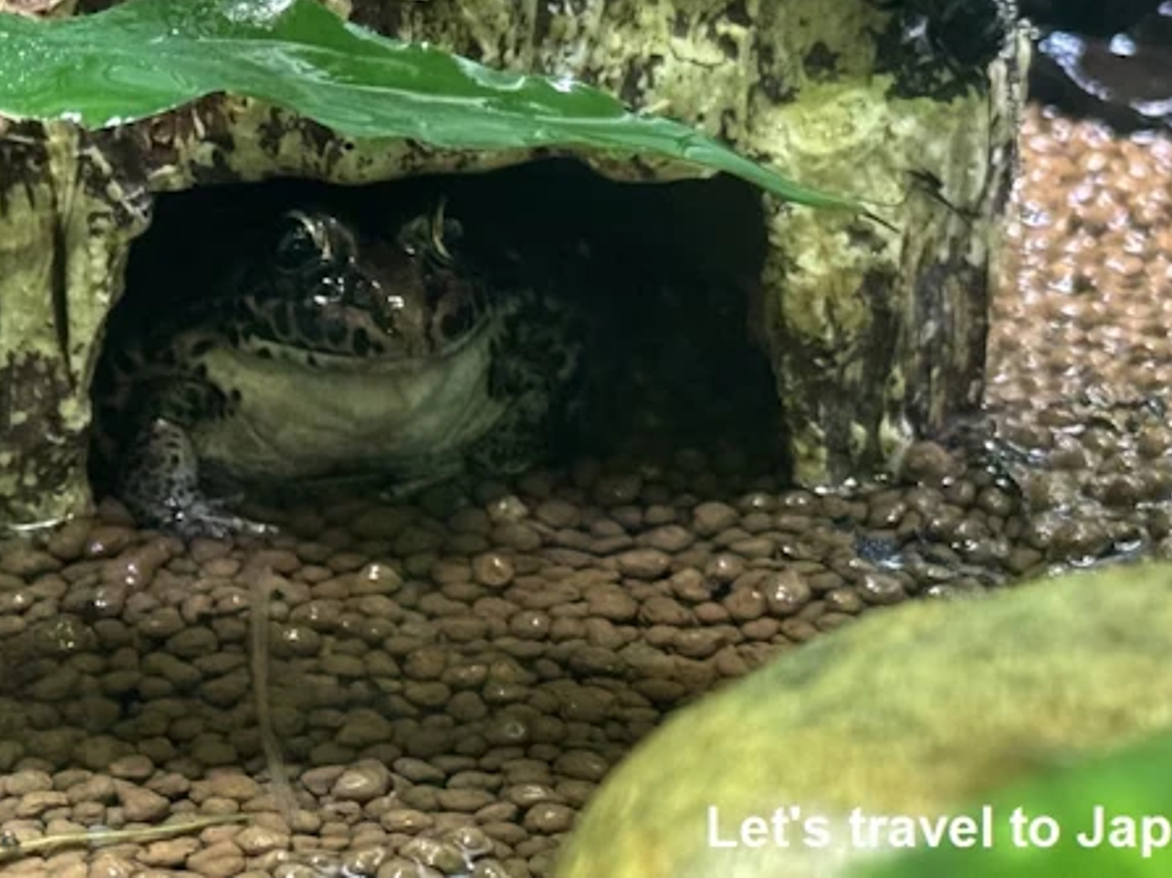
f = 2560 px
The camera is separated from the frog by 353 mm.
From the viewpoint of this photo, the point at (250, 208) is 375 mm away.
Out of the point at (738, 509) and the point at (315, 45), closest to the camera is the point at (315, 45).
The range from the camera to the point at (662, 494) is 339 mm.
